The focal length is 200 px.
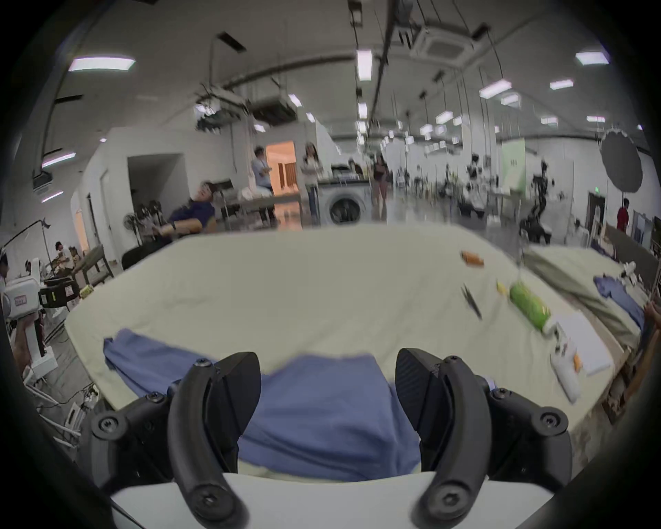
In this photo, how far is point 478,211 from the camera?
3.683 m

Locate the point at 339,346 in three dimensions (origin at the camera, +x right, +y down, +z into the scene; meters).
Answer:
(0.016, 0.152, 0.345)

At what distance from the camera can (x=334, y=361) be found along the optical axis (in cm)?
31.2

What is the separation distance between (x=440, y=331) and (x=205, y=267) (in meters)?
0.863

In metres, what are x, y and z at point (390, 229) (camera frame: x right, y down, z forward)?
(0.325, -0.194, 1.022)

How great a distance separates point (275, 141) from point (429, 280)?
7.665 m

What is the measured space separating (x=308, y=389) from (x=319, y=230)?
91.4 centimetres

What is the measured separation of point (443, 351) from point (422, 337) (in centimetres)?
5.1

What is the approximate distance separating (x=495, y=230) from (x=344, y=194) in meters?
3.201

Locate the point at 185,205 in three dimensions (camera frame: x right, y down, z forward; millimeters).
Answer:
(-1469, -595, 1560)

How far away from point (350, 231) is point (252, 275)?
58.3 cm

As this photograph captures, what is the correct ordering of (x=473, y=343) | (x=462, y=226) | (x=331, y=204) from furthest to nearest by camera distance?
1. (x=462, y=226)
2. (x=331, y=204)
3. (x=473, y=343)

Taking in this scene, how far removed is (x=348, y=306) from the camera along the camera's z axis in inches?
17.79

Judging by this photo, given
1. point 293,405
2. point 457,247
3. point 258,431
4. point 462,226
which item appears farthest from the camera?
point 462,226

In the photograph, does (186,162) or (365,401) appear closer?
(365,401)

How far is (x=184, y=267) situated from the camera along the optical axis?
29.60 inches

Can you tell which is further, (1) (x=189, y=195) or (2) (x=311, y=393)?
(1) (x=189, y=195)

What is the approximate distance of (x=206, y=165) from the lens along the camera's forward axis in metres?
4.926

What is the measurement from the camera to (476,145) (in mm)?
4534

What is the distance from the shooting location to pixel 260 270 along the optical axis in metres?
0.666

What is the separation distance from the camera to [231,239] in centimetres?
110.6

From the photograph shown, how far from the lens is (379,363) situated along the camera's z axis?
0.300 metres
